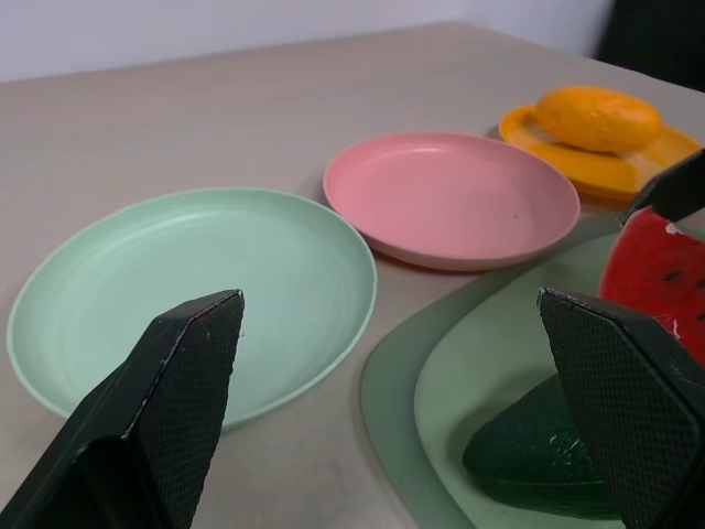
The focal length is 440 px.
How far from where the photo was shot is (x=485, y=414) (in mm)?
198

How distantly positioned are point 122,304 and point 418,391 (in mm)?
171

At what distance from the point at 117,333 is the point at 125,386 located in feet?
0.637

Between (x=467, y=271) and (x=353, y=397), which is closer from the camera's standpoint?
(x=353, y=397)

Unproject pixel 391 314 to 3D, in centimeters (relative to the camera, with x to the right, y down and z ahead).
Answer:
(2.2, 2.8, 25.0)

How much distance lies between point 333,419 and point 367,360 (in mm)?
37

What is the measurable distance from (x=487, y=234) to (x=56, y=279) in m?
0.272

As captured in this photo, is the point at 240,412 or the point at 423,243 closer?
the point at 240,412

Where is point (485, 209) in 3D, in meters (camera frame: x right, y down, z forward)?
(0.101, -0.043, 0.333)

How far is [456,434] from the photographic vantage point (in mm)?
190

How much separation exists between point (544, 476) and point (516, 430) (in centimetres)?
1.7

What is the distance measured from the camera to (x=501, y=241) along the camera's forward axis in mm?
300

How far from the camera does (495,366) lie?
8.62 inches

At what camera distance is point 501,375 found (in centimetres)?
21.5

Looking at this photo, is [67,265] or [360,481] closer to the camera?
[360,481]

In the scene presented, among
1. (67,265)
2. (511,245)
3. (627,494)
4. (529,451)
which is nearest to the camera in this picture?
(627,494)

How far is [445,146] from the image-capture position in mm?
393

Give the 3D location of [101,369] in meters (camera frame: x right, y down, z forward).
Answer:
(-0.124, 0.051, 0.212)

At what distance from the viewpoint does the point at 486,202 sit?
1.120ft

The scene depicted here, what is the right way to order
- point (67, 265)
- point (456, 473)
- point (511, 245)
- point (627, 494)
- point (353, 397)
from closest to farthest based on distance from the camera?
1. point (627, 494)
2. point (456, 473)
3. point (353, 397)
4. point (67, 265)
5. point (511, 245)

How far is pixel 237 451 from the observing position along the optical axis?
0.186 m

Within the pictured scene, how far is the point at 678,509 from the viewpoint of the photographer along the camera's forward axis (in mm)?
61

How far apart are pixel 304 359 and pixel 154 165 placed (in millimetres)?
252
